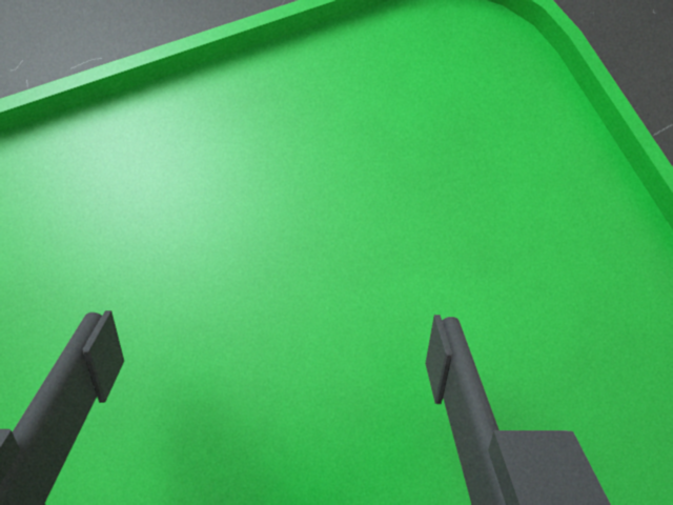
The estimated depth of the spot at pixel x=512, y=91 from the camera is 0.199 m.
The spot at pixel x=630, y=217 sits 0.184 m from the camera.
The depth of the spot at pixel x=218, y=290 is 0.175 m.
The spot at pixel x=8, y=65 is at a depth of 0.204 m.
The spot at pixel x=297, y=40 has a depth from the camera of 0.205 m.
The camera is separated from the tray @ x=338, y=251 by 0.179 m.
